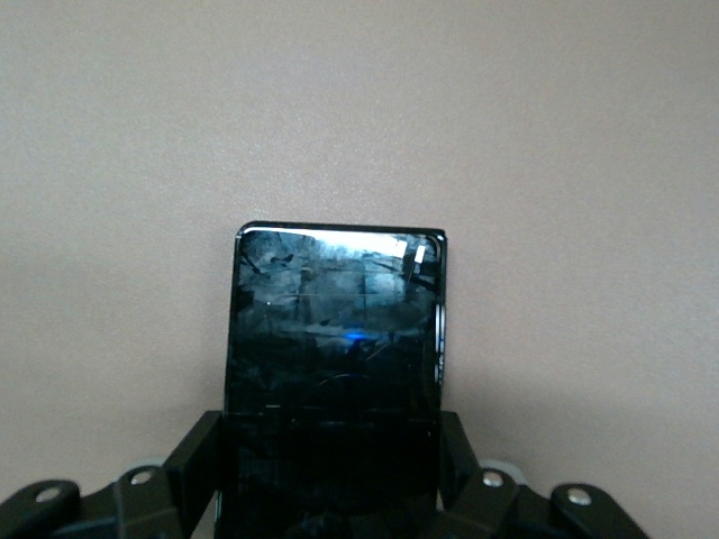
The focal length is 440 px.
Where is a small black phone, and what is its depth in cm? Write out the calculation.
Position in the image: (335, 350)
Endpoints: (226, 377), (441, 389)
Size in the image = sqrt((441 - 226)**2 + (389 - 377)**2) = 215 px
Real size ~ 7.0 cm
Depth = focal length * real size / size in the image = 440 * 7.0 / 215 = 14.3 cm
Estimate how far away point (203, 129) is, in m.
0.164
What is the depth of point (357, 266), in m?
0.145
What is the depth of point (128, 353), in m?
0.158
